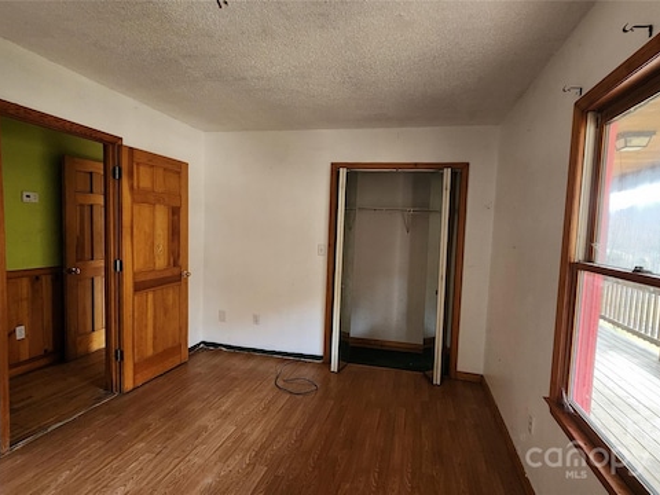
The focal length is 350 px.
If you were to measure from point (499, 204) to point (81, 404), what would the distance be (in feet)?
11.9

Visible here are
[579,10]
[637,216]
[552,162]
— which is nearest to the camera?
[637,216]

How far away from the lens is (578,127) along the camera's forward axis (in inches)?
59.1

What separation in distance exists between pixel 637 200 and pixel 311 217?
2.68 m

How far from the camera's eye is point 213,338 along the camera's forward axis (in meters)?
3.93

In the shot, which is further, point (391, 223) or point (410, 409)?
point (391, 223)

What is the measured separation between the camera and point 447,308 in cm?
338

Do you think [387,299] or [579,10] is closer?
[579,10]

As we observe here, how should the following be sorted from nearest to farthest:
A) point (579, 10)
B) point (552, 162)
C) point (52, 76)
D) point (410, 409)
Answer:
point (579, 10), point (552, 162), point (52, 76), point (410, 409)

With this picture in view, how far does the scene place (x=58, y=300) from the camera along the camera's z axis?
341 centimetres

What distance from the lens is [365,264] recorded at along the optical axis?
4216 mm

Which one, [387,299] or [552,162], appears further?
[387,299]

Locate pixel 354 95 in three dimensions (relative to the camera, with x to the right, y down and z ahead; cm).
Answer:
(18, -110, 256)

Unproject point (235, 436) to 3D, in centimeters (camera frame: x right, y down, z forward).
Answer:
(-62, 125, 233)

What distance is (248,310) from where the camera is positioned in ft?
12.5

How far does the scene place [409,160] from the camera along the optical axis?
335 centimetres

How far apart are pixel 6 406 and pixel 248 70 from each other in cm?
245

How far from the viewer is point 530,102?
2255 mm

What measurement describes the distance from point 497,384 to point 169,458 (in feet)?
7.63

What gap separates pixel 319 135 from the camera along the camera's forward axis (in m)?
3.51

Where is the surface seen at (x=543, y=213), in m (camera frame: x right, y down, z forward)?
(1.12, -0.18, 1.84)

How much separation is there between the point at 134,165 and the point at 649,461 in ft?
11.0

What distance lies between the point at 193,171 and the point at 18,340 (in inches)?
84.6
